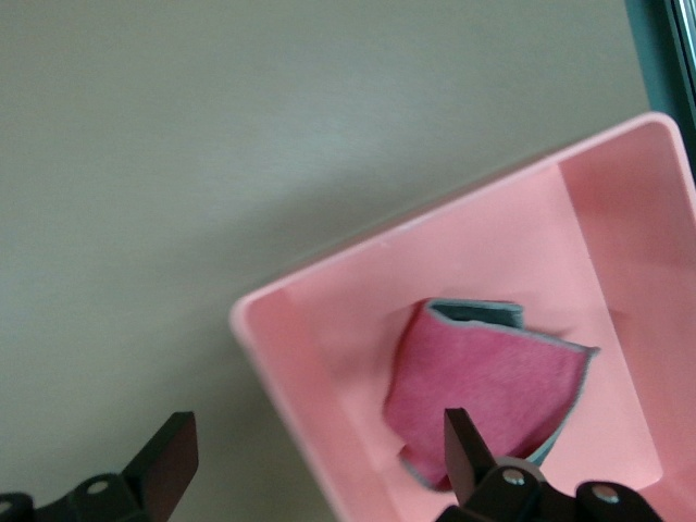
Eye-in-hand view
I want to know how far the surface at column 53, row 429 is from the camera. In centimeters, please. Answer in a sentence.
The depth is 33 centimeters.
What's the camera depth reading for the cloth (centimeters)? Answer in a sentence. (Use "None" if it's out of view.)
The camera is 31 centimeters from the cloth.
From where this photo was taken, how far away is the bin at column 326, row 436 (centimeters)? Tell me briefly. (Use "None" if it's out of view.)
Around 27 centimeters.
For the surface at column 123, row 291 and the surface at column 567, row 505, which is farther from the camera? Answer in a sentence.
It's the surface at column 123, row 291.
